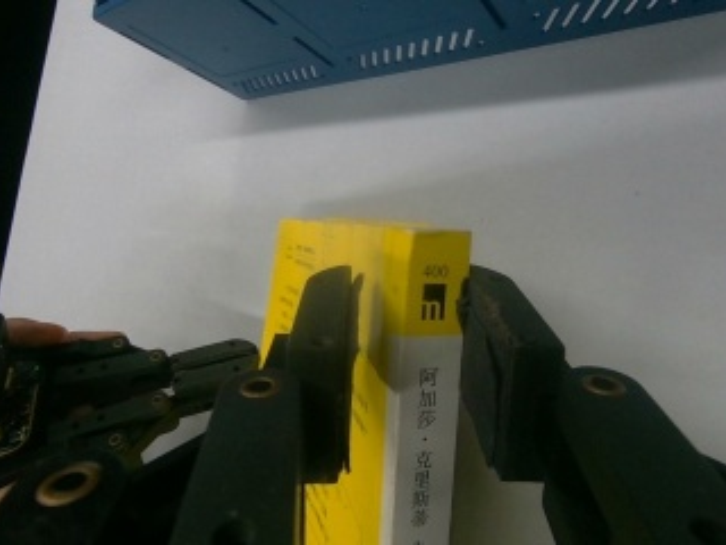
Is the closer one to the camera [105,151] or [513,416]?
[513,416]

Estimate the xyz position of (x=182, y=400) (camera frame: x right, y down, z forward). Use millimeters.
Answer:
(-81, 57, 220)

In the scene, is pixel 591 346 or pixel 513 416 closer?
pixel 513 416

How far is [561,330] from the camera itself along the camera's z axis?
165 mm

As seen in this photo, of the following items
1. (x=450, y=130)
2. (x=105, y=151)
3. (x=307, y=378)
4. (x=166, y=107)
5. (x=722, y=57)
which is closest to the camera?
(x=307, y=378)

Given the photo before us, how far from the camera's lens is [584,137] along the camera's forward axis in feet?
0.554

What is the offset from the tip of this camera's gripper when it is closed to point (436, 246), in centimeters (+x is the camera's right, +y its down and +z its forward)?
(0.6, -1.2, -1.8)

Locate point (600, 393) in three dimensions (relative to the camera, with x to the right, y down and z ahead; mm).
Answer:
(33, 17, 68)

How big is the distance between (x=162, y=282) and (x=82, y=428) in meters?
0.129

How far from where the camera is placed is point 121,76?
15.68 inches

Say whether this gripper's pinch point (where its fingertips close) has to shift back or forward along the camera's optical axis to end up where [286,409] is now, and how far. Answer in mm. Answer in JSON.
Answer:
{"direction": "back", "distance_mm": 48}

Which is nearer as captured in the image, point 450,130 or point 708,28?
point 708,28

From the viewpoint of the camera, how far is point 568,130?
0.172m

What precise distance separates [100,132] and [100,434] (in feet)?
0.968

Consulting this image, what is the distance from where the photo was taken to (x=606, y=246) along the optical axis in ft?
0.525

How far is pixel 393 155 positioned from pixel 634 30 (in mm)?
98

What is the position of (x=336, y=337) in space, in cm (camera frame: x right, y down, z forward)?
(-0.4, 1.0, 7.6)

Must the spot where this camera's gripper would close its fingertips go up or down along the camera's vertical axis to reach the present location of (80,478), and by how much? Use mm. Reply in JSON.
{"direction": "down", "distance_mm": 17}

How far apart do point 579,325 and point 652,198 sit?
4.6cm

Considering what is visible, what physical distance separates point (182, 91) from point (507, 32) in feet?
0.784

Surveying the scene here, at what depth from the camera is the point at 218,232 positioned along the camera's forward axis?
0.943ft

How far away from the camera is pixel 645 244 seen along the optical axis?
0.503 ft

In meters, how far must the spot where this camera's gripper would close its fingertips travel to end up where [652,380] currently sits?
0.090

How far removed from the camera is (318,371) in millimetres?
72

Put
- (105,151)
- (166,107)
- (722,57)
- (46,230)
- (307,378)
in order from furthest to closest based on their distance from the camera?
(46,230) > (105,151) > (166,107) > (722,57) > (307,378)

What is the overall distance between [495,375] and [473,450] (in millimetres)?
110

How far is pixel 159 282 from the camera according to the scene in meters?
0.319
